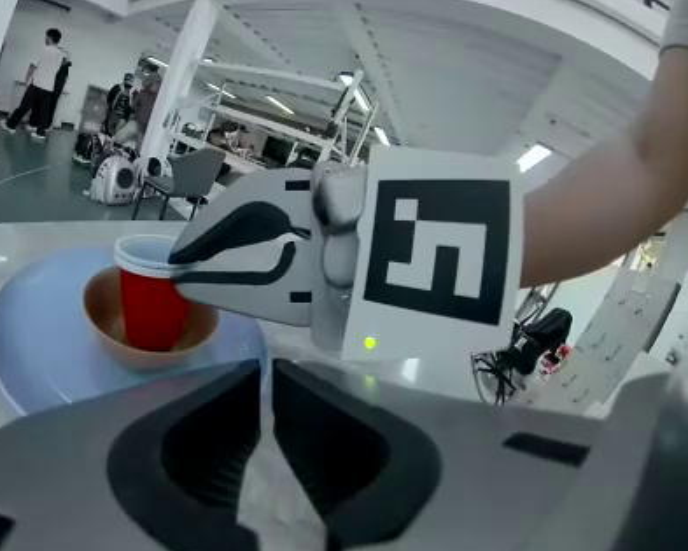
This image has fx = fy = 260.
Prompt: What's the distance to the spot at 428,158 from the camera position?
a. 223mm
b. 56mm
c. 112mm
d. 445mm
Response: c. 112mm

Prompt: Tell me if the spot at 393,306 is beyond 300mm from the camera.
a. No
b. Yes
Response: a. No

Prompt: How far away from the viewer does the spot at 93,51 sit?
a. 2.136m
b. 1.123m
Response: a. 2.136m

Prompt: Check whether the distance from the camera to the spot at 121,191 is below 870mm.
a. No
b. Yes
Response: a. No

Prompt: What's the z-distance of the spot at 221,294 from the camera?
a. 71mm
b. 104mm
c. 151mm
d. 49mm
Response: c. 151mm

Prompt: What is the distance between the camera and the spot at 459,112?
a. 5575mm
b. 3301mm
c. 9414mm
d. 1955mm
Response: b. 3301mm

